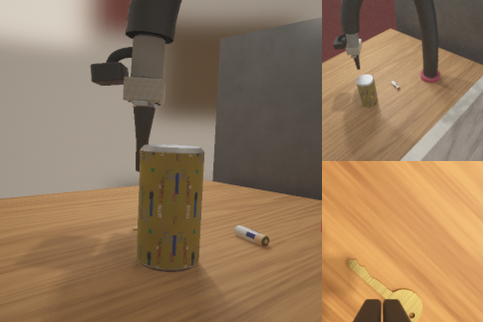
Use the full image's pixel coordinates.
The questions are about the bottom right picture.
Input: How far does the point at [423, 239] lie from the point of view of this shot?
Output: 20 centimetres.
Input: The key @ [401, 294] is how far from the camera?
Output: 20 centimetres.
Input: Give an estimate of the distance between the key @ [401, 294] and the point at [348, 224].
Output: 6 centimetres.
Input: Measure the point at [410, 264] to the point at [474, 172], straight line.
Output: 7 centimetres.
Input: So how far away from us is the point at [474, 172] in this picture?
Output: 20 centimetres.
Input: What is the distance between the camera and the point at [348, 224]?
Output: 19 centimetres.
